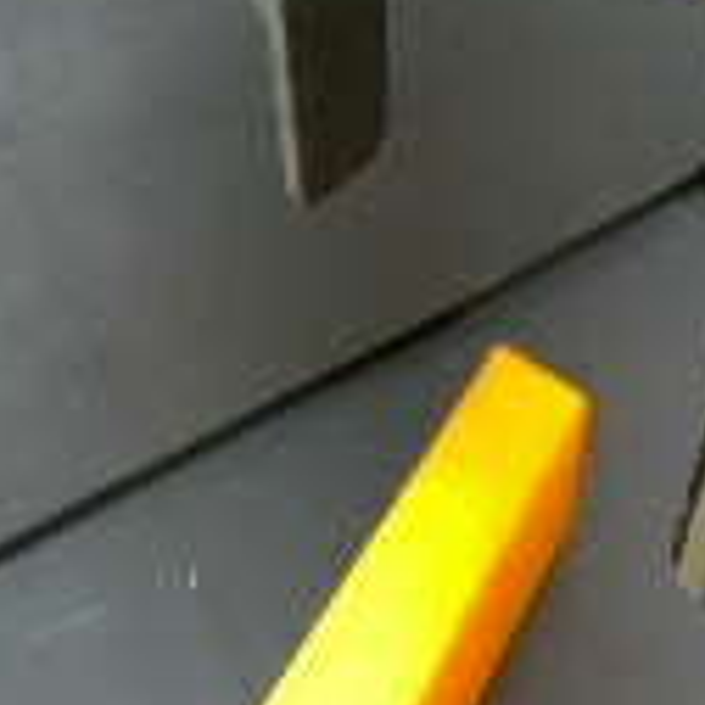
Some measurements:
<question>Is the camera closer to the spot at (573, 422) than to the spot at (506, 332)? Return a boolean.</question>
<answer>True</answer>
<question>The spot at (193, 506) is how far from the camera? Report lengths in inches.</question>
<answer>About 11.8 inches.</answer>
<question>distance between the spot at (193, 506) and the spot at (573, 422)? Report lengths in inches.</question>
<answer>About 5.1 inches.</answer>
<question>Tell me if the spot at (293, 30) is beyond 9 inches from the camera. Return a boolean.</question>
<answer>False</answer>
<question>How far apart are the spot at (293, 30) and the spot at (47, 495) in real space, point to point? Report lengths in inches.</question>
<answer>About 7.4 inches.</answer>
